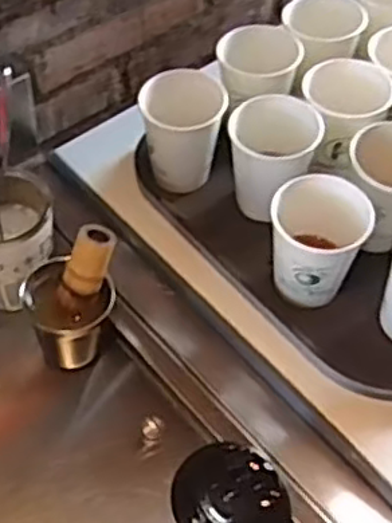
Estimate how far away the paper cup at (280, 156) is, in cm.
67.9
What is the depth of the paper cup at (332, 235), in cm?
63.9
